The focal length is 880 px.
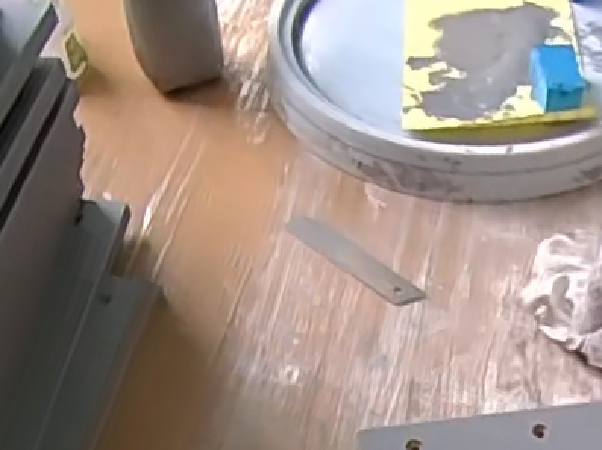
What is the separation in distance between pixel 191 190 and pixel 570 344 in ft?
0.86

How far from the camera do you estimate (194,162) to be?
610 mm

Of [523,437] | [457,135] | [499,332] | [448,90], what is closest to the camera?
[523,437]

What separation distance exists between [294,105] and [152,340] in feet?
0.64

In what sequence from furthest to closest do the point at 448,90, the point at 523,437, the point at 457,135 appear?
the point at 448,90
the point at 457,135
the point at 523,437

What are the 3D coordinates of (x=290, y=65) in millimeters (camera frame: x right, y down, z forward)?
(-7, -110, 619)

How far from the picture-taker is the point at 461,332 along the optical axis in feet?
1.61

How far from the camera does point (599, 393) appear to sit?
456mm

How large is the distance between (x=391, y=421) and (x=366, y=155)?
18.9cm

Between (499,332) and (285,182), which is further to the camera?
(285,182)

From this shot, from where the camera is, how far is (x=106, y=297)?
0.52 meters

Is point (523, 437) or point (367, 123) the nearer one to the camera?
point (523, 437)

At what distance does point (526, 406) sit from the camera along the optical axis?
1.473 ft

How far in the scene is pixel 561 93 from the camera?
55.6cm

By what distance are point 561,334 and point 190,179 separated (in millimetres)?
263

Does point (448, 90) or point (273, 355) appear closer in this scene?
point (273, 355)

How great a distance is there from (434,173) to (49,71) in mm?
236

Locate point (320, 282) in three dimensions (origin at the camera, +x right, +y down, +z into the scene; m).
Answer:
(0.012, 0.034, 0.521)

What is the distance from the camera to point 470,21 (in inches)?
26.37

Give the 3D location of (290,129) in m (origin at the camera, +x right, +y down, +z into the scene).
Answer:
(-0.007, -0.067, 0.623)

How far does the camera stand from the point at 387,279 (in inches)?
20.60

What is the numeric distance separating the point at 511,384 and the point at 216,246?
7.92 inches

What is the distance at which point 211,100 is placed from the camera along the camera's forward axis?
659mm
